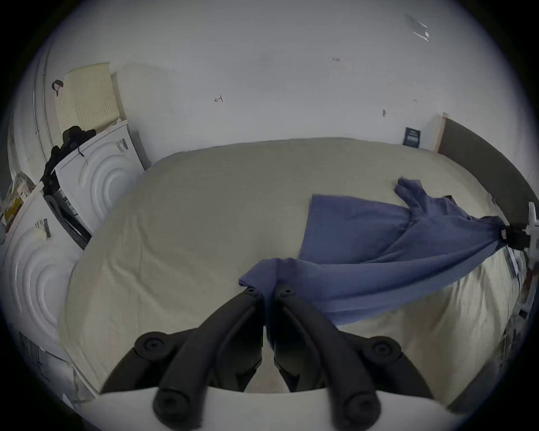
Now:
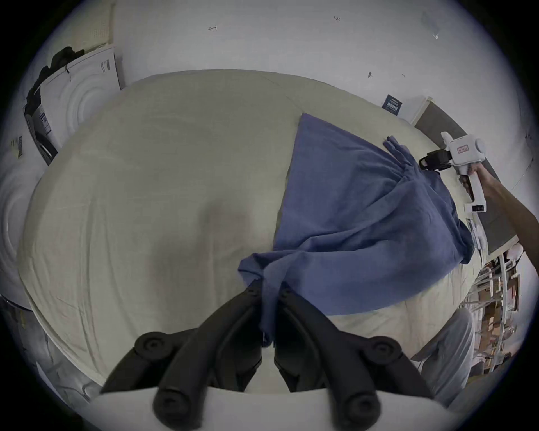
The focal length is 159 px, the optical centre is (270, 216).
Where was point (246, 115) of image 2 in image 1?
[269, 247]
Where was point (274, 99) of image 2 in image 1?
[296, 201]
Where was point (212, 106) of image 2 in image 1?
[232, 231]
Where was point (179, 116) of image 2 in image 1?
[201, 249]
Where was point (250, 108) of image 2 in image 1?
[272, 230]
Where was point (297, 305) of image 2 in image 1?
on the gripper
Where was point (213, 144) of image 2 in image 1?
hidden
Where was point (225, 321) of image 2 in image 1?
on the gripper
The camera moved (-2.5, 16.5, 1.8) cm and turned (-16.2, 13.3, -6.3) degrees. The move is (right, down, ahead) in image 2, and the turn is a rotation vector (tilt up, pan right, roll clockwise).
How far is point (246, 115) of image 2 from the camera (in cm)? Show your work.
Match in image 1: (269, 247)
Lens distortion: too large to triangulate
Depth by eye ≈ 26.4 cm
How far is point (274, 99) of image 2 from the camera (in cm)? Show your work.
Match in image 1: (296, 201)
Lens distortion: too large to triangulate
Depth by eye ≈ 33.7 cm
